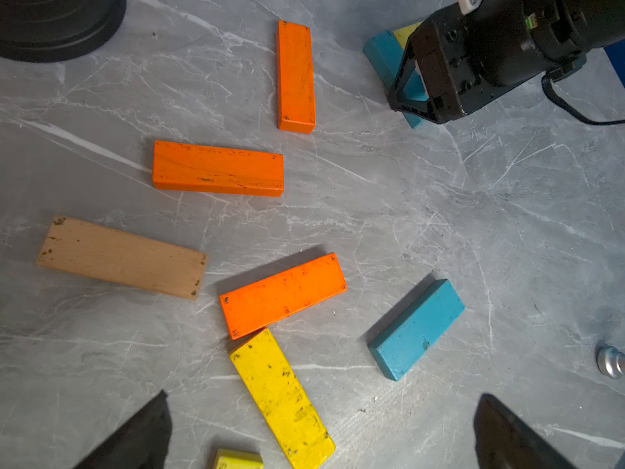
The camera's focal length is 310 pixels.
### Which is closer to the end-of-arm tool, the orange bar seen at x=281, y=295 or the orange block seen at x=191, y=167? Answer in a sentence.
The orange bar, it's closer.

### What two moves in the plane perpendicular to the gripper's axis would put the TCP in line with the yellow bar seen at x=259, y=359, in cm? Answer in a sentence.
To line the gripper up with the yellow bar seen at x=259, y=359 in its own frame, it should move 4.4 cm to the left and 7.4 cm down.

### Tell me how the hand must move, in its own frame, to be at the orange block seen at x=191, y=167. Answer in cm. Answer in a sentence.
Go 9.3 cm to the left, 2.9 cm up and 15.1 cm forward.

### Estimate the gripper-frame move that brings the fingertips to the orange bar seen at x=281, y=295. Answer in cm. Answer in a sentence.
The hand-frame displacement from the fingertips to the orange bar seen at x=281, y=295 is 3.2 cm to the left, 4.7 cm down and 11.6 cm forward.

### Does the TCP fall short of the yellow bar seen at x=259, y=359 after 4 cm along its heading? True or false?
true

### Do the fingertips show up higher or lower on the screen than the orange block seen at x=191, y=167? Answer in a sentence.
The fingertips are lower in the photo.

